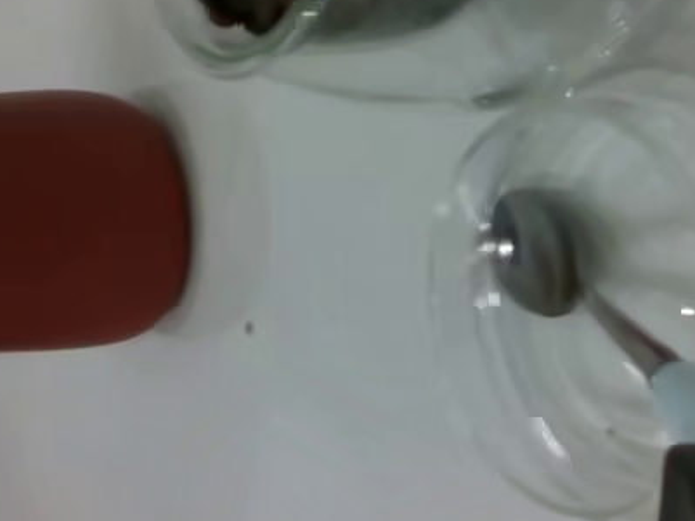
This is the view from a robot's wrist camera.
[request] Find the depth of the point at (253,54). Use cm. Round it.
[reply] 17 centimetres
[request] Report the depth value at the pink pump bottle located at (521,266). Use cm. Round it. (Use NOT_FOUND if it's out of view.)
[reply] NOT_FOUND
